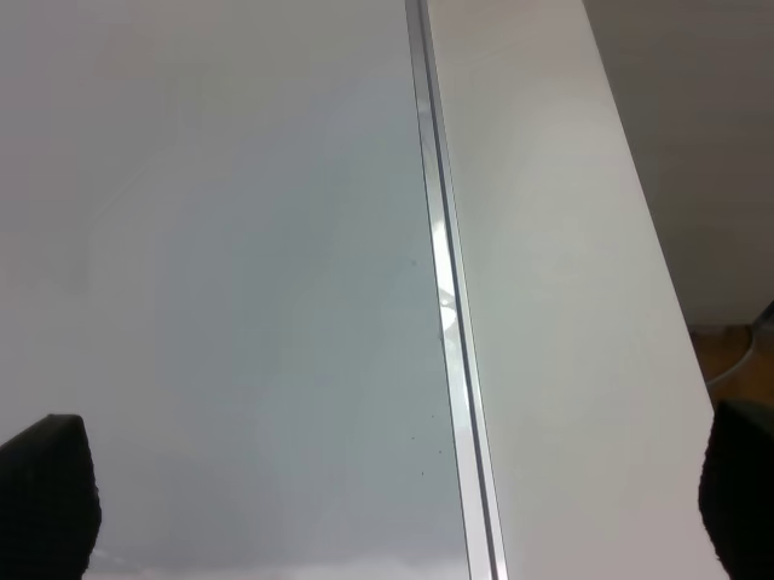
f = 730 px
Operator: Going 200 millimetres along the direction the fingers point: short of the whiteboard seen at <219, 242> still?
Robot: Yes
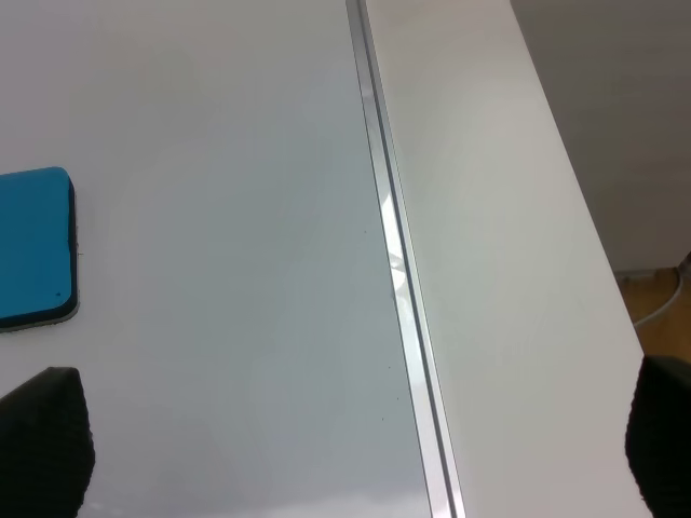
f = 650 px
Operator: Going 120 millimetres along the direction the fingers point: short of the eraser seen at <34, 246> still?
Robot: Yes
